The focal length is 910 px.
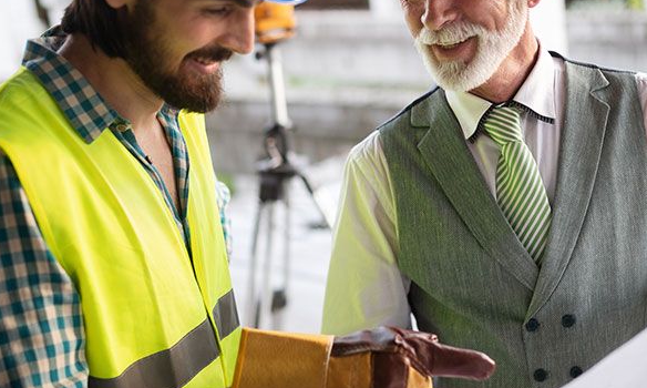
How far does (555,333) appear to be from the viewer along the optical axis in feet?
4.65

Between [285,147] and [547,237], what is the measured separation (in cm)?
216

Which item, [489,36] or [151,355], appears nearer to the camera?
[151,355]

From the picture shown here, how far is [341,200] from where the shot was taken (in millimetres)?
1581

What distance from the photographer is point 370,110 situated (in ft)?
31.3

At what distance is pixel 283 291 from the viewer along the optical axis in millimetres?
3956

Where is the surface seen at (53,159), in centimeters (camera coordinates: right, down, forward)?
(-34, -4, 114)

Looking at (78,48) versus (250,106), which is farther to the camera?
(250,106)

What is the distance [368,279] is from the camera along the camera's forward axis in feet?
4.93

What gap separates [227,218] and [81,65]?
21.2 inches

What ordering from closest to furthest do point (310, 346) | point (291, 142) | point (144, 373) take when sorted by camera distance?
1. point (310, 346)
2. point (144, 373)
3. point (291, 142)

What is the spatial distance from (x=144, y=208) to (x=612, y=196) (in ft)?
2.36

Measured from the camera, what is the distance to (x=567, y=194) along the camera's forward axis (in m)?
1.43

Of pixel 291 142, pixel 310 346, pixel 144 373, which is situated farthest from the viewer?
pixel 291 142

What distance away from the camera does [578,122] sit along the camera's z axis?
4.85 ft

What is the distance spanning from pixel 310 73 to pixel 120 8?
1311cm

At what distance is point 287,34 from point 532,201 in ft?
6.44

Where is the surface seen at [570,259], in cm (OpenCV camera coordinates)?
(38, 10, 141)

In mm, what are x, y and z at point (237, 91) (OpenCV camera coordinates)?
(-1151, -1373, 12069)

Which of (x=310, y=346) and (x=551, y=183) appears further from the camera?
(x=551, y=183)

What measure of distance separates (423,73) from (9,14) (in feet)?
18.6

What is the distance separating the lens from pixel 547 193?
58.3 inches

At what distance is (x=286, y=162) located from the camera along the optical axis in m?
3.47
